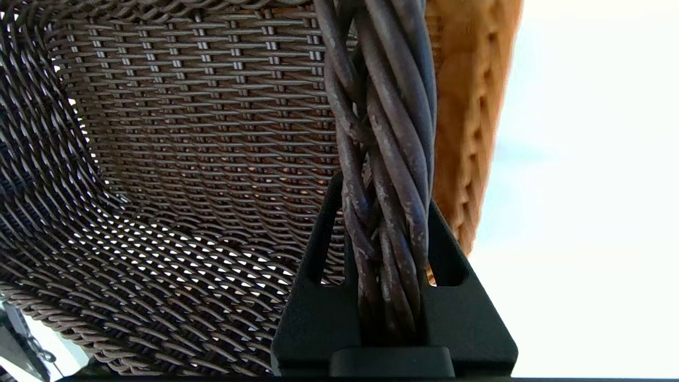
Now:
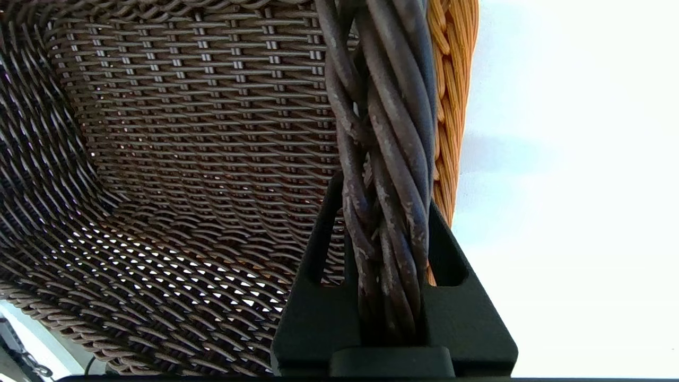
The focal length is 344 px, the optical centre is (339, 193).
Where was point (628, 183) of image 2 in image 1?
[641, 180]
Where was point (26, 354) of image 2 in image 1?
[32, 339]
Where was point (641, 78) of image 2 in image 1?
[658, 78]
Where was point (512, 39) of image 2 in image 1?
[534, 38]
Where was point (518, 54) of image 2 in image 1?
[539, 53]
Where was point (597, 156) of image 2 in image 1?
[612, 153]
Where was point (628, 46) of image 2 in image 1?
[646, 48]
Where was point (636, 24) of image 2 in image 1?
[654, 27]
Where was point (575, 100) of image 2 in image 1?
[592, 98]
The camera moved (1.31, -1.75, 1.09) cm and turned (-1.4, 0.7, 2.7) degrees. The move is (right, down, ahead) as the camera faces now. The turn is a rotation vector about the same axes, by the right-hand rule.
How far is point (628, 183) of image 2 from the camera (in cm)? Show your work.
In image 1: (641, 180)
Lens distortion: small
Corrected for the turn = (641, 180) rotated by (1.4, -0.7, -2.7) degrees = (633, 158)
Shift in y = 158 − 183 = -25 px
Pixels from centre = 158 − 193 = -35 px
Depth = (focal length × move down − pixels from centre × move ahead) / shift = (344 × (-1.75) − (-35) × 1.09) / (-25) = (-602 − (-38.15)) / (-25) = -563.85 / (-25) = 22.6 cm
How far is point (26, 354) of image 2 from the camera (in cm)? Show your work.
In image 1: (32, 339)
Lens distortion: small
Corrected for the turn = (32, 339) rotated by (1.4, -0.7, -2.7) degrees = (35, 345)
Shift in x = 35 − 26 = 9 px, too small to triangulate
Estimated depth ≈ 92.2 cm
